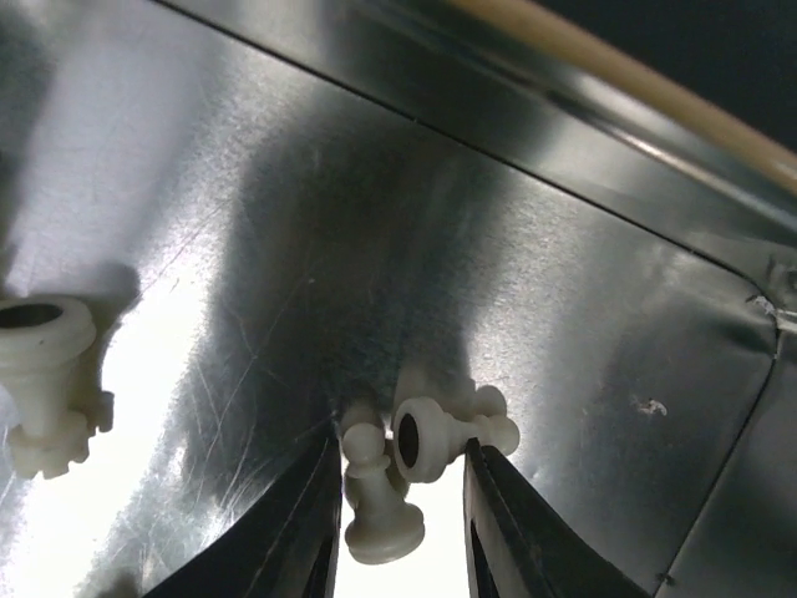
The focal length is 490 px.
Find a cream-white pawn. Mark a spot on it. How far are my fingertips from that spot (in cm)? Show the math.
Where the fingertips would meet: pixel (403, 471), depth ≈ 9.6 cm
Cream-white pawn: pixel (386, 530), depth ≈ 9.3 cm
Ahead = object depth − fingertip depth = 9.3 − 9.6 = -0.3 cm
Right of the fingertips ≈ -0.3 cm
Down from the fingertips ≈ 1.1 cm
Straight-line distance = √(ahead² + right² + down²) = √((-0.3)² + (-0.3)² + 1.1²) = 1.2 cm
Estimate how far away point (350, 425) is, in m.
0.098
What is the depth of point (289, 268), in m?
0.090
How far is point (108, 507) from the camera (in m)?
0.094
